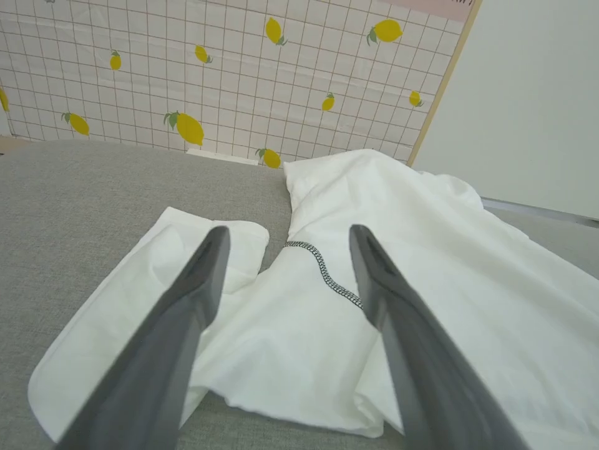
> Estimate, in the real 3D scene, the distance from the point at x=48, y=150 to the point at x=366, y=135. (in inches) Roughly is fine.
Around 31 in.
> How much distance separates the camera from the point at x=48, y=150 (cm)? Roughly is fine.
Around 37 cm.
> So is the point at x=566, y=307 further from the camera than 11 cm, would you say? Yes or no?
Yes.
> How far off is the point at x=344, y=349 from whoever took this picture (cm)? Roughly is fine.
Around 21 cm.
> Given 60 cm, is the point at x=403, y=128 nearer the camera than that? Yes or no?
No.
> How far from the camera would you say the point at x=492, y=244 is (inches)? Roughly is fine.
Around 12 in.
